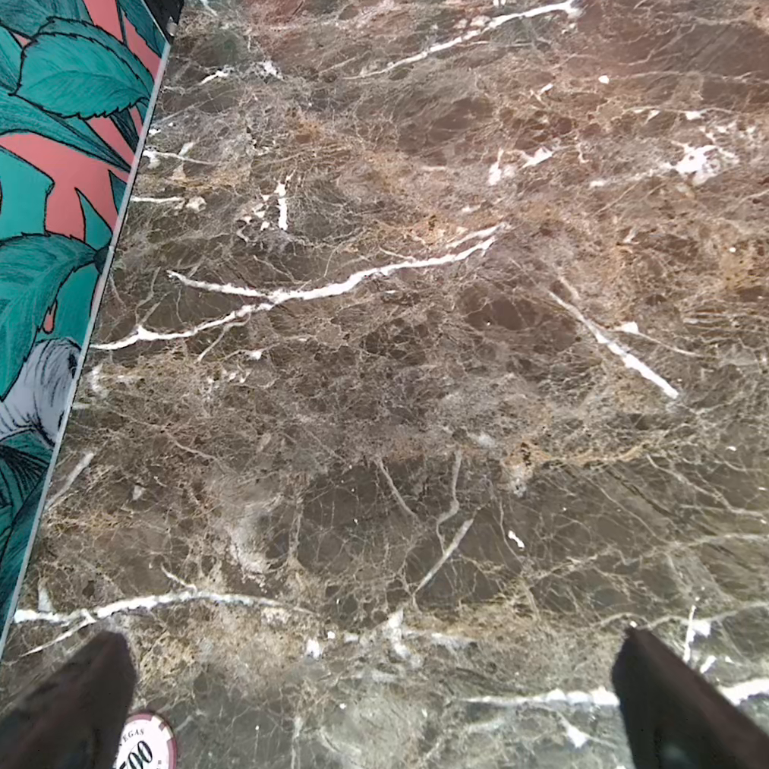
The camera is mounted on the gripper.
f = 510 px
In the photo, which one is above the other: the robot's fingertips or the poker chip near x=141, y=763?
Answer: the robot's fingertips
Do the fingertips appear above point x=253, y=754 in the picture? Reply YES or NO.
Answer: YES
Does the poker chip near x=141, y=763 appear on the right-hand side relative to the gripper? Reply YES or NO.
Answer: NO
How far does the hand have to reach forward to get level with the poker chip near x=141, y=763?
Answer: ~3.2 in
